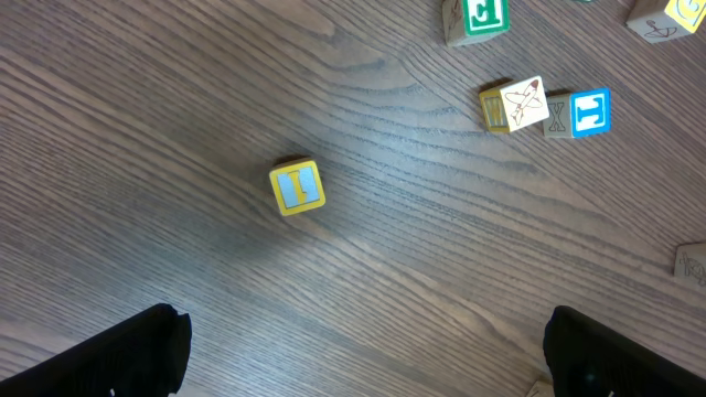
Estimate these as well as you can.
Query: Suppose a gust pushed the pale wooden cube located at (690, 263) rightward in the camera's view. Would that bring it nearer to the yellow-faced cube located at (295, 180) side to side?
a: no
b: yes
Result: a
Query: If a caption for this image read 'the yellow-faced cube located at (295, 180) is on the left, the pale wooden cube located at (690, 263) is on the right', would the caption contain an error?
a: yes
b: no
Result: b
Query: In top-left-origin pixel coordinates, would checking whether the y of the pale wooden cube located at (690, 263) exceeds the y of the yellow-faced cube located at (295, 180) return true?
a: no
b: yes
Result: b
